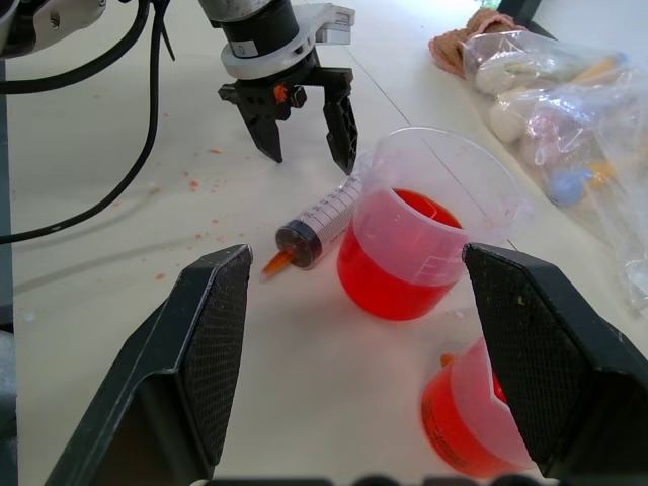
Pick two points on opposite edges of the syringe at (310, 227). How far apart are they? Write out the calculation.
True size: about 3.6 cm
Endpoints: (301, 214), (328, 251)
Apparent size = sqrt((328 - 301)^2 + (251 - 214)^2) = 46 px
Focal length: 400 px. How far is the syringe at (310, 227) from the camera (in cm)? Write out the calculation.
Depth = focal length * true size / apparent size = 400 * 3.6 / 46 = 31.3 cm
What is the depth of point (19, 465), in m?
0.196
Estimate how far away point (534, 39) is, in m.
0.522
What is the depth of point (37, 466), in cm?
19.6
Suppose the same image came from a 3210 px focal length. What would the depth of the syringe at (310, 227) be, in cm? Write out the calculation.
Depth = focal length * true size / apparent size = 3210 * 3.6 / 46 = 251.2 cm
